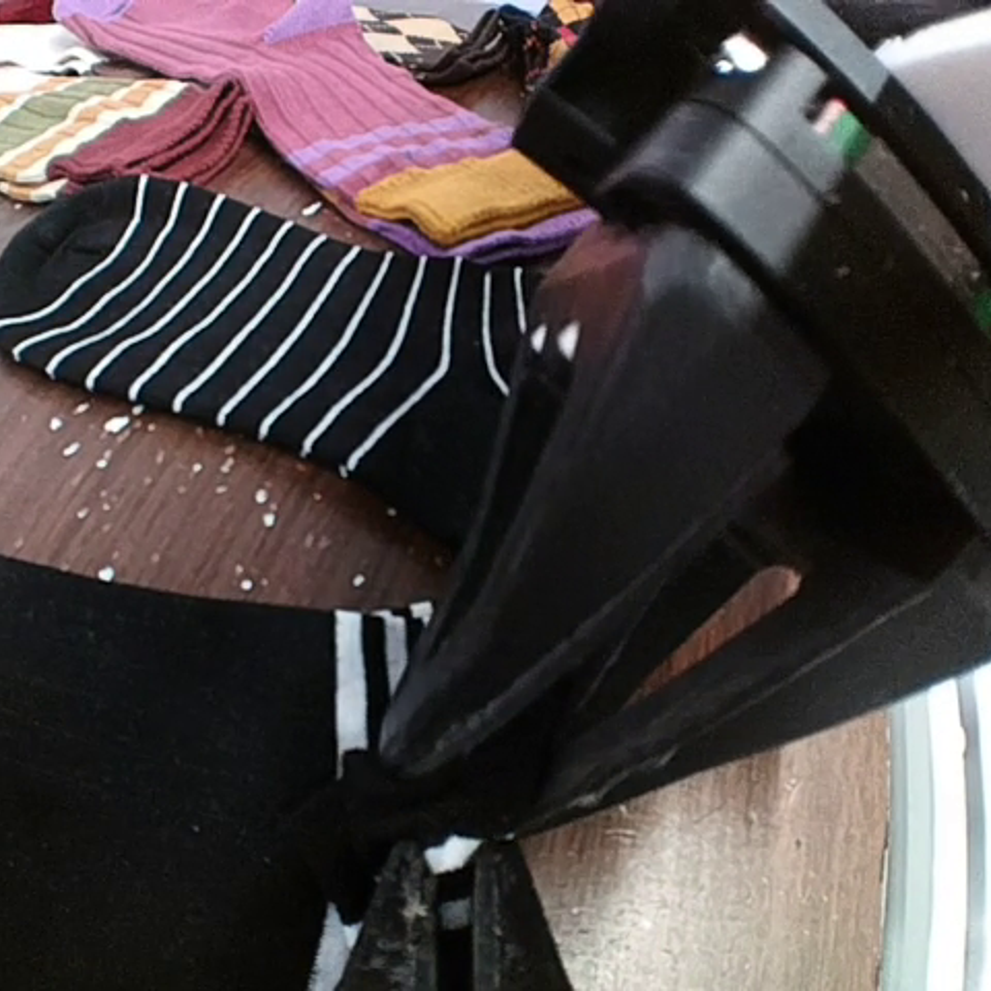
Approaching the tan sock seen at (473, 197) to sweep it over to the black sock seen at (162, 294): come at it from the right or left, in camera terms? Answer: right
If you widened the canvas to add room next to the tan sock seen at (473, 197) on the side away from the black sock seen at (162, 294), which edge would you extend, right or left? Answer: right
